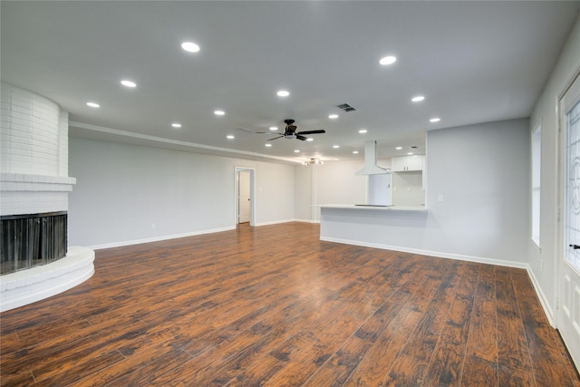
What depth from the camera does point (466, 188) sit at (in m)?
4.93

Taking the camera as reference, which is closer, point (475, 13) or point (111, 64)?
point (475, 13)

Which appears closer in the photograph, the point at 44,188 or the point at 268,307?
the point at 268,307

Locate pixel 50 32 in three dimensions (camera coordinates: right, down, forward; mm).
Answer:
(-1924, -1294, 2100)

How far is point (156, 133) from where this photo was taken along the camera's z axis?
5.63m

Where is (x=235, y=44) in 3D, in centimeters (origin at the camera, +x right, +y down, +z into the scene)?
(-47, -128, 225)

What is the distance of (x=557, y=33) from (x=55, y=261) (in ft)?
20.1

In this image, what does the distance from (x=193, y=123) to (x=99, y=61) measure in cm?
227

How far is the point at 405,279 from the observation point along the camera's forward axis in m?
3.83

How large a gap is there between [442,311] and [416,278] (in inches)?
42.0

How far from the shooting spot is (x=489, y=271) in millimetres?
4266

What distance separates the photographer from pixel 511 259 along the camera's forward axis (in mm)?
4531

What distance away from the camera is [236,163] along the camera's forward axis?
9000 millimetres

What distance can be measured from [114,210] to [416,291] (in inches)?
252

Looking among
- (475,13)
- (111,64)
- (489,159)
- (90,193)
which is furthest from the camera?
(90,193)

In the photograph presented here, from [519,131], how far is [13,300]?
24.7 ft

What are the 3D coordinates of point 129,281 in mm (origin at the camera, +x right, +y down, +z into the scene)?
(-2325, 1270, 3781)

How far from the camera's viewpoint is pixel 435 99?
351 cm

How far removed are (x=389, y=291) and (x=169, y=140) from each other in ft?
18.4

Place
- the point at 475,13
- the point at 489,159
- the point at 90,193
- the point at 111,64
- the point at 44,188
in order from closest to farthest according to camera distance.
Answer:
the point at 475,13 → the point at 111,64 → the point at 44,188 → the point at 489,159 → the point at 90,193

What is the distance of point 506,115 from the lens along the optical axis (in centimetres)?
427

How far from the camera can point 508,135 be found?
4.53m
